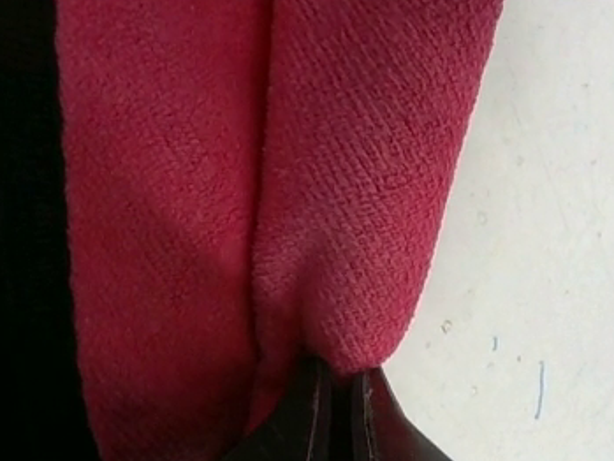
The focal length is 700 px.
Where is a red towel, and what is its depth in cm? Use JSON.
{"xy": [277, 23], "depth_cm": 12.7}
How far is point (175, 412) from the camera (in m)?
0.133
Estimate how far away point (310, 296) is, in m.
0.134
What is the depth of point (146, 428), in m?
0.131
